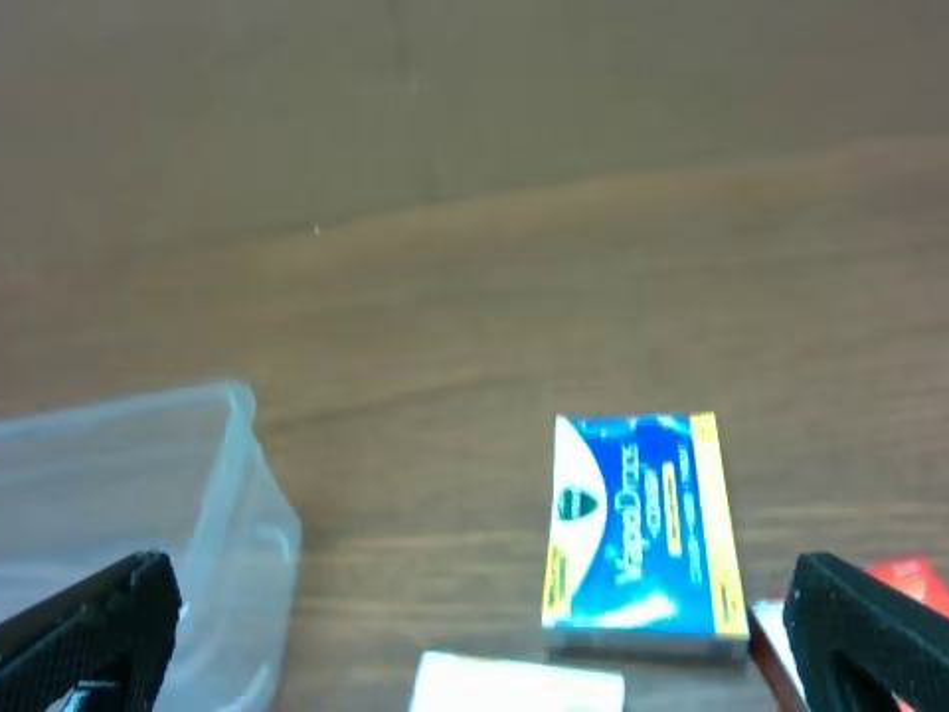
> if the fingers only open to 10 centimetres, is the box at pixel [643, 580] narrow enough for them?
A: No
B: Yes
B
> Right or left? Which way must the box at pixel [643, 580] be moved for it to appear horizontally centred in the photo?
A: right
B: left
B
